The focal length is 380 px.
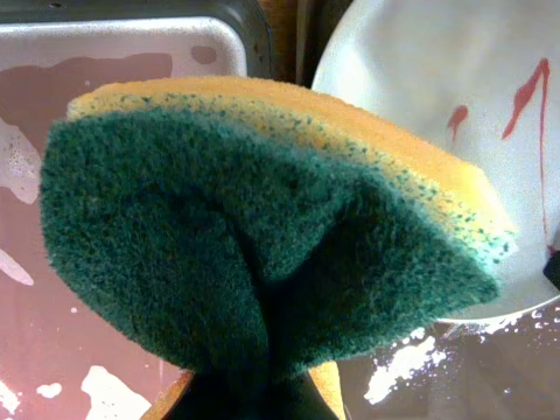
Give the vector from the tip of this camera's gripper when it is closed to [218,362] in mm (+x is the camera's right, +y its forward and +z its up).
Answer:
(-4, -26, 6)

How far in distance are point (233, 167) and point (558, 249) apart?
23.7 cm

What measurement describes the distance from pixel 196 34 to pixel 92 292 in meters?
0.140

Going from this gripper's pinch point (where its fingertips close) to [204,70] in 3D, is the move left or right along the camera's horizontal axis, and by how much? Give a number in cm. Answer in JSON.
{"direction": "left", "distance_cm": 2.8}

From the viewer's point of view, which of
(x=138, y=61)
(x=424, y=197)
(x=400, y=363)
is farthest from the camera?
(x=400, y=363)

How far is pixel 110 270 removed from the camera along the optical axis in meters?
0.067

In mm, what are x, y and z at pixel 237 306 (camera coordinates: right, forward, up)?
(-8, 66, -17)

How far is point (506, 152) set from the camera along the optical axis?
207mm

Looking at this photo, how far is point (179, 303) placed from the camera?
6.8cm

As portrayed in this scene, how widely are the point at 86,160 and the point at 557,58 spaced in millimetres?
230

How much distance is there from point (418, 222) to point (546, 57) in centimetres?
19.5

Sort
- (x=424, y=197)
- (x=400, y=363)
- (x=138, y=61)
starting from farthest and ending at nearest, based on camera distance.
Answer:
(x=400, y=363)
(x=138, y=61)
(x=424, y=197)

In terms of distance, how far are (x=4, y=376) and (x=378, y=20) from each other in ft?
0.866

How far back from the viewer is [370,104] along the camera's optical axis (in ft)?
0.616

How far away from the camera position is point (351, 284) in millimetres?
65

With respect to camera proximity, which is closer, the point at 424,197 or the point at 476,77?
the point at 424,197

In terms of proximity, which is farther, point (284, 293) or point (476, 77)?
point (476, 77)

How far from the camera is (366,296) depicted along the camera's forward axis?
64mm

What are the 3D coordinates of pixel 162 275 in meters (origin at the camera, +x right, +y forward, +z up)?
(-0.021, 0.067, -0.012)

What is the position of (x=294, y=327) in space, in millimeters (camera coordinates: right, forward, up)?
(3, 69, -21)

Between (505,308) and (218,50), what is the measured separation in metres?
0.210

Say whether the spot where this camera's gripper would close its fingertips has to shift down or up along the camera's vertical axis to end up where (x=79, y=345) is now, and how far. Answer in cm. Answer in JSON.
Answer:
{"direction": "down", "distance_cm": 3.9}

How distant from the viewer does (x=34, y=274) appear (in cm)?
18.4

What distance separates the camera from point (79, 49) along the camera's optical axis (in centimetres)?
16.4

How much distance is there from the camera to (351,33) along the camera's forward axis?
0.175m

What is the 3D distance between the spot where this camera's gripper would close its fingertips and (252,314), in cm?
3.3

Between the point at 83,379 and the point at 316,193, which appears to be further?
the point at 83,379
